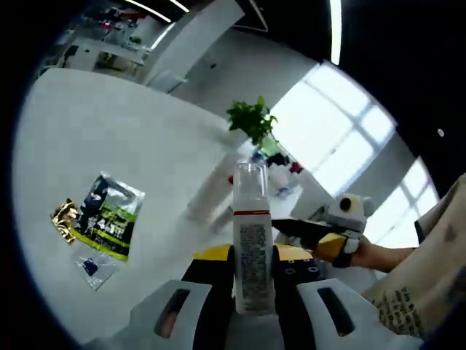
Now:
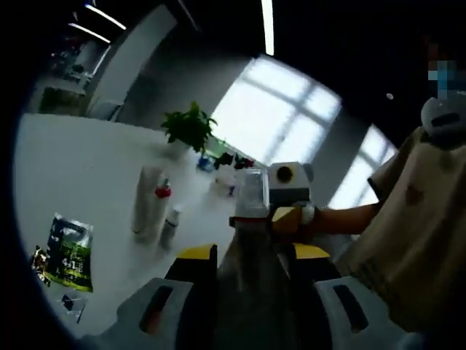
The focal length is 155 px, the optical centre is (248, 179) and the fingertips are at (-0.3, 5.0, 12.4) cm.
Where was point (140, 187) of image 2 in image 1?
[217, 170]
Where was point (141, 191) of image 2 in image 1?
[216, 174]
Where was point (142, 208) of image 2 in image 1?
[210, 191]
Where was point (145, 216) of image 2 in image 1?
[208, 198]
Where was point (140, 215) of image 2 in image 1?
[206, 197]
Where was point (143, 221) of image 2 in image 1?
[205, 202]
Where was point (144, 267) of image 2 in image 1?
[190, 246]
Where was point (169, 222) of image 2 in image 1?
[231, 209]
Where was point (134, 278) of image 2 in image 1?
[179, 256]
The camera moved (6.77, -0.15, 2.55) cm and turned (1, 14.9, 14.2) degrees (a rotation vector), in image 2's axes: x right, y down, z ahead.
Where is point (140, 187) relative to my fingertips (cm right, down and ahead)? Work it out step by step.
Same point in image 1: (217, 170)
Lens distortion: too large to triangulate
Depth by eye ≈ 23.0 cm
Right of the camera ≈ -19.4 cm
Down from the camera ≈ 1.4 cm
Offset = (right, down, depth) - fingertips = (-19.4, 1.4, 23.0) - (-0.3, 5.0, 12.4) = (-19.1, -3.6, 10.6) cm
Is that point where the fingertips would close? no
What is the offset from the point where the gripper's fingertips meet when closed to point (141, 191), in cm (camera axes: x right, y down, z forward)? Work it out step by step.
Same point in image 1: (216, 174)
Lens distortion: too large to triangulate
Depth by eye ≈ 23.4 cm
Right of the camera ≈ -19.6 cm
Down from the camera ≈ 2.2 cm
Offset = (right, down, depth) - fingertips = (-19.6, 2.2, 23.4) - (-0.3, 5.0, 12.4) = (-19.3, -2.8, 11.0) cm
Is that point where the fingertips would close? no
